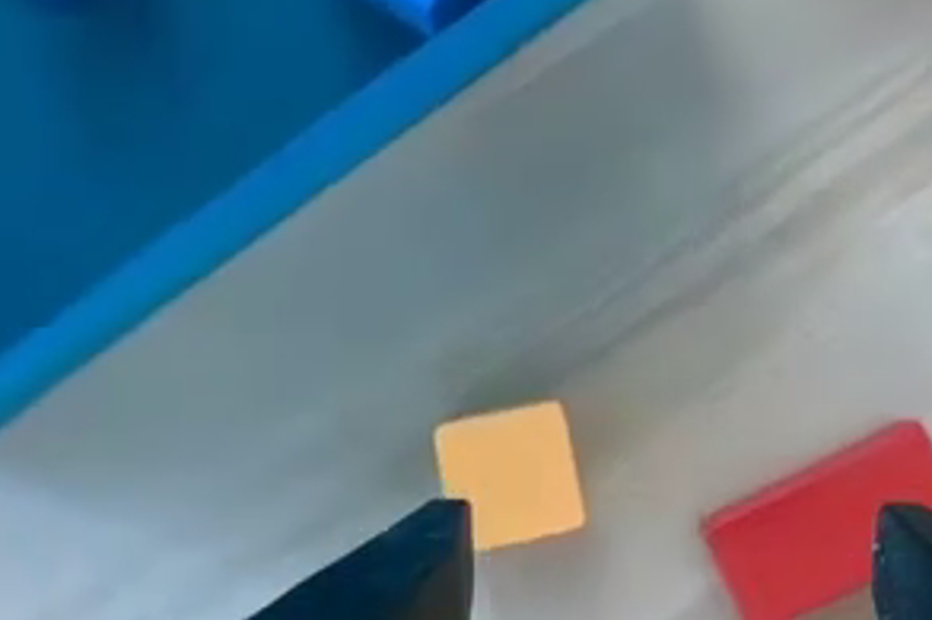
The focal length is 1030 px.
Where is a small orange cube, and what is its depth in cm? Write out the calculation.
Position in the image: (513, 468)
Endpoints: (442, 492), (576, 463)
Apparent size = √((576 − 442)² + (492 − 463)²) = 137 px
Actual size ≈ 3.0 cm
Distance = focal length × actual size ÷ apparent size = 1030 × 3.0 ÷ 137 = 22.6 cm
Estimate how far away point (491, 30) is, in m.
0.212
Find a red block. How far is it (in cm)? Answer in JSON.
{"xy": [834, 523], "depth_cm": 25.1}
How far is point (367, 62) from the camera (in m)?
0.256
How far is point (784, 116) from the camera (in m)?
0.261
